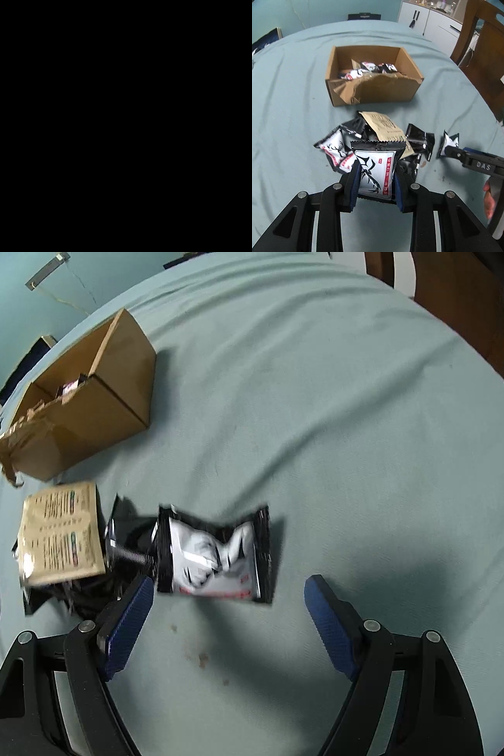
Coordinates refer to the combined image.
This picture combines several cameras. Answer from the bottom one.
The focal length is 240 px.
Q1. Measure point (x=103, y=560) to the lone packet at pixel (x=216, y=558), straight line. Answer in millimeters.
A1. Estimated: 95 millimeters.

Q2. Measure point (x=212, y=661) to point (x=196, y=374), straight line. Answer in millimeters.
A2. Estimated: 227 millimeters.

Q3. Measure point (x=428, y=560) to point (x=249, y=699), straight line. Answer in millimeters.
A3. Estimated: 135 millimeters.

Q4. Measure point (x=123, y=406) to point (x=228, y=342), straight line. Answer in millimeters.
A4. Estimated: 122 millimeters.

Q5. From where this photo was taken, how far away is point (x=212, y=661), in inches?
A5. 4.8 inches, roughly.

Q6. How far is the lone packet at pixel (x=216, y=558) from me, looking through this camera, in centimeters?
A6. Around 11.2 centimeters.

